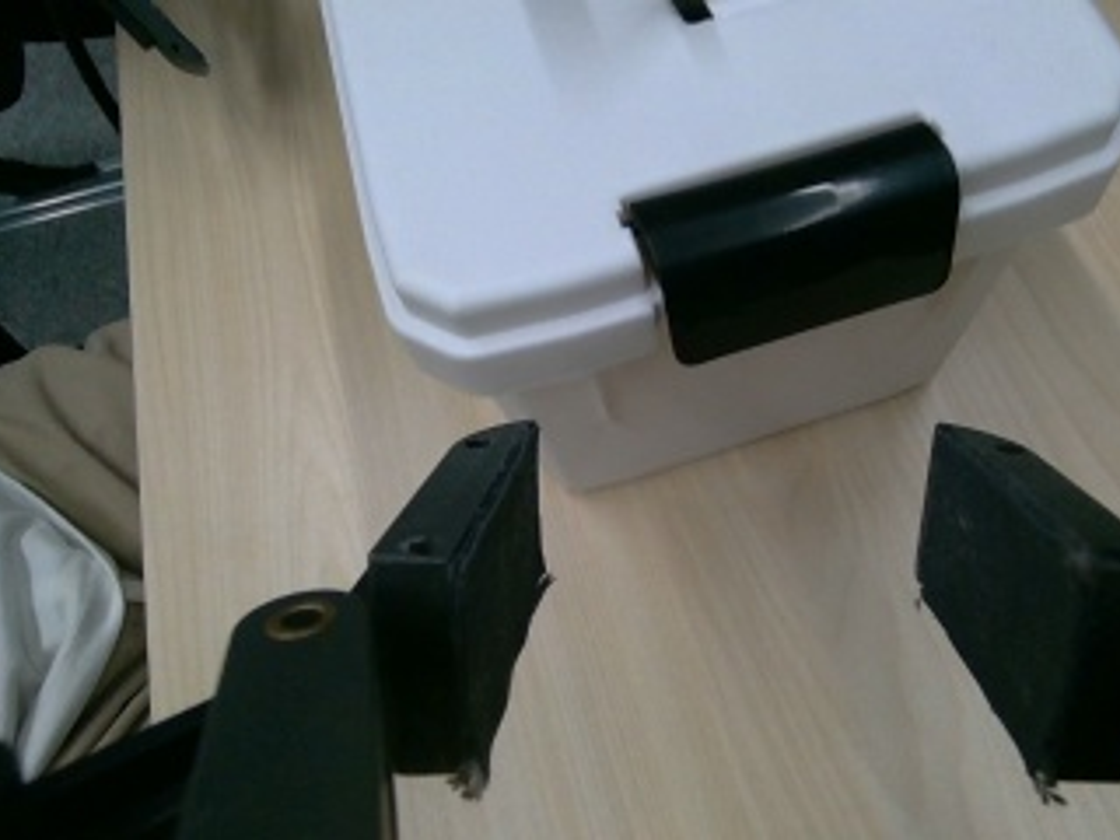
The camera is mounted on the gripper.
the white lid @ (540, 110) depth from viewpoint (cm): 17
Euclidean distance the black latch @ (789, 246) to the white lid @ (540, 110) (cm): 6
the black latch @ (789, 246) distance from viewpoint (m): 0.16
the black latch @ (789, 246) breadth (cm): 4
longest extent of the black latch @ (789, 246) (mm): 66
